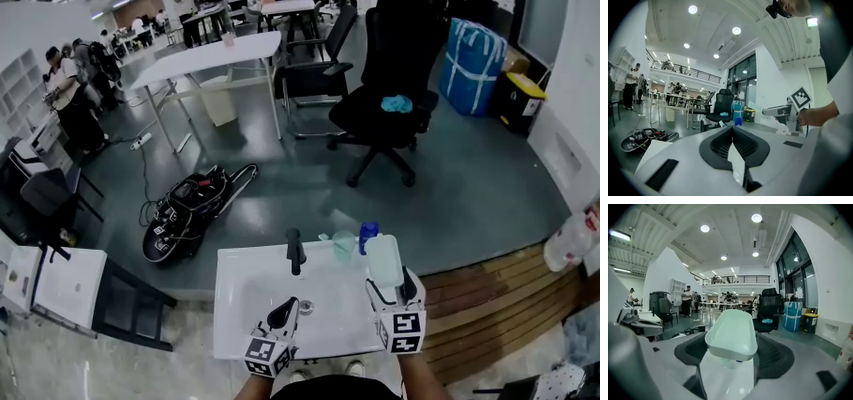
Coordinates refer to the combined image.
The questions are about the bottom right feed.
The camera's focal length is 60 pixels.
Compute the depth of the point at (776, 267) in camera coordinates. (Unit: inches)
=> 157.1 in
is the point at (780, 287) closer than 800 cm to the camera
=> yes
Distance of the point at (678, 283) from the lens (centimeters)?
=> 273.1 cm
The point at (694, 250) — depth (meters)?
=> 4.135 m
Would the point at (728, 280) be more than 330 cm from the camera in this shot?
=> yes
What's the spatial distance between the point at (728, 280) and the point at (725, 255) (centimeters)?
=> 242.6 cm
